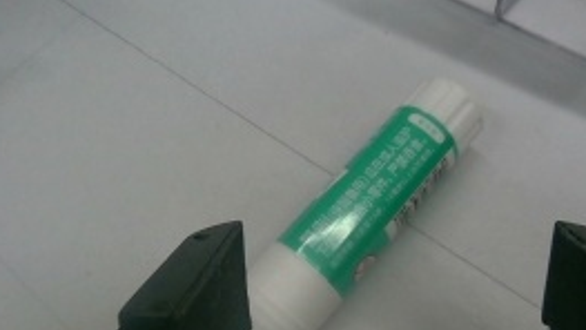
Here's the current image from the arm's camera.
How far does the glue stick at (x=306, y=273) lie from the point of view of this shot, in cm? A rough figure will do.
13 centimetres.
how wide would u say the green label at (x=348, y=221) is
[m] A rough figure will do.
0.02 metres.
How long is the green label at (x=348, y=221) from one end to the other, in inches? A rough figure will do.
2 inches.
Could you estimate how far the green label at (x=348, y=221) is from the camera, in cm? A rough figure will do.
13 centimetres.
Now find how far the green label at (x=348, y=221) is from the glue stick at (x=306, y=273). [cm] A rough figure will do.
2 centimetres.
